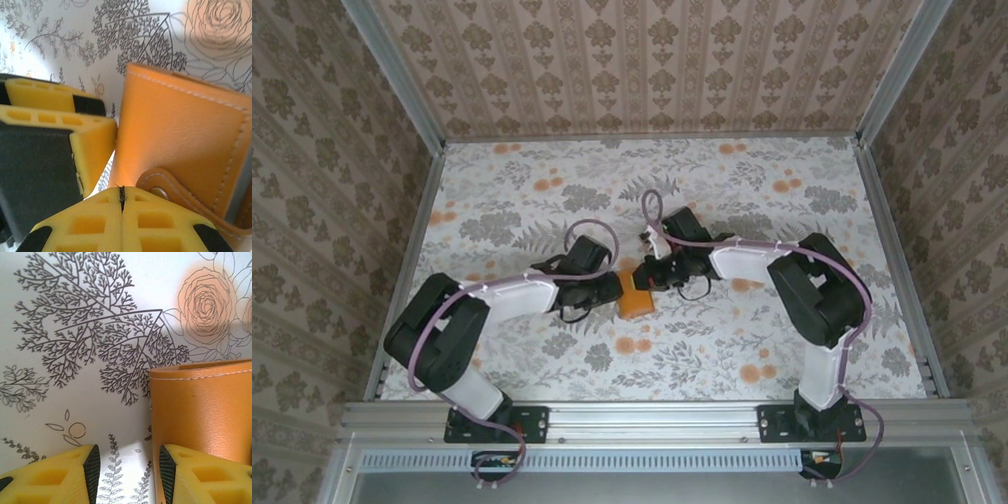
<question>In the robot's wrist image, does the tool tip move up or down to aim at the card holder at (187, 129)?</question>
<answer>up</answer>
<question>Sideways, where's the card holder at (187, 129) compared to the fingertips in m?</question>
<answer>0.023 metres right</answer>
